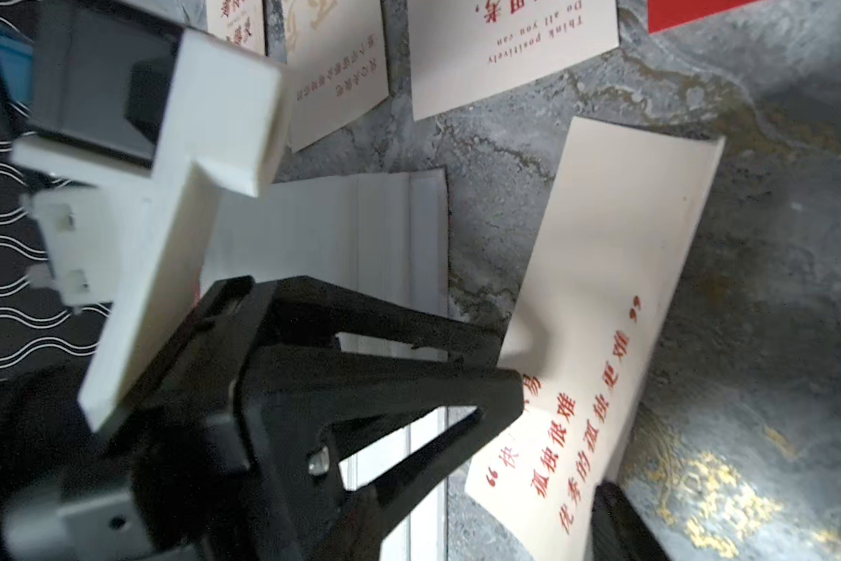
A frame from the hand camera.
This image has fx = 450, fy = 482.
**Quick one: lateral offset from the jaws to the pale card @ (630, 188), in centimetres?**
For the pale card @ (630, 188): 4.3 centimetres to the right.

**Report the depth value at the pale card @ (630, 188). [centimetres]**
The depth is 14.1 centimetres.

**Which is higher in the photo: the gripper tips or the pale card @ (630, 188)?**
In the photo, the pale card @ (630, 188) appears higher than the gripper tips.

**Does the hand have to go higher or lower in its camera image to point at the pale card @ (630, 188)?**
Up, in its own frame.

